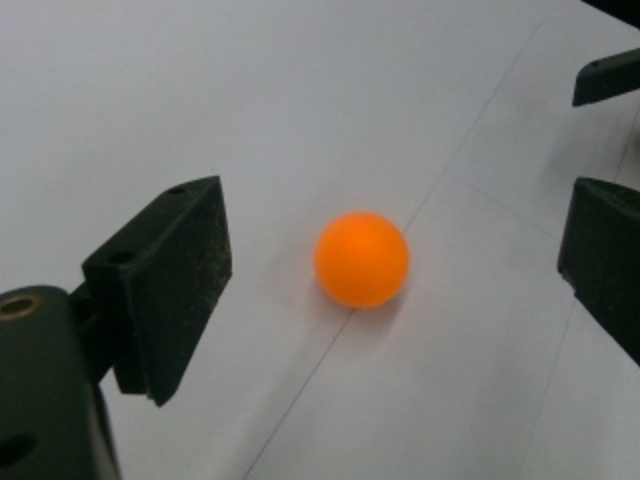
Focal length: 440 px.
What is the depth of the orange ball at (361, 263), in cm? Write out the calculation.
Real size ≈ 3.8 cm
Edges: (361, 213), (361, 309)
Size in pixels = 309 - 213 = 96 px
Distance from the camera = focal length × real size / size in pixels = 440 × 3.8 / 96 = 17.4 cm
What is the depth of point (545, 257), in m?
0.231
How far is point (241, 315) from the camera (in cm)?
18.3
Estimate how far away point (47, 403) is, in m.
0.048
